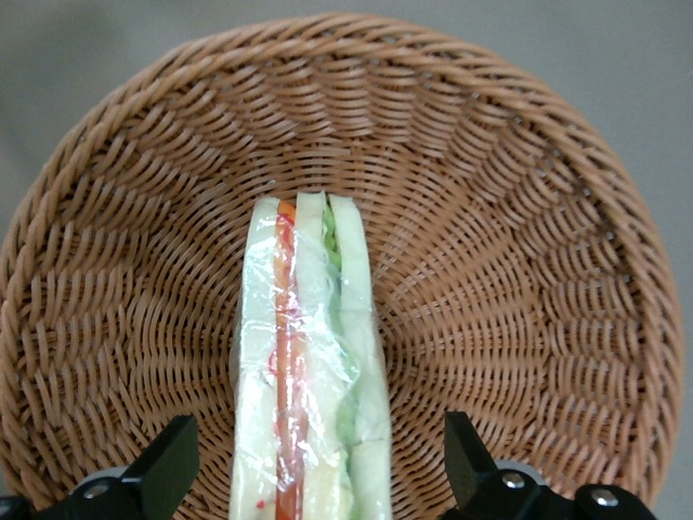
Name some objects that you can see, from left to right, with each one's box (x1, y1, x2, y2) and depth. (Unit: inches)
brown wicker basket: [0, 15, 683, 519]; 8.6 in
wrapped sandwich: [230, 193, 392, 520]; 5.8 in

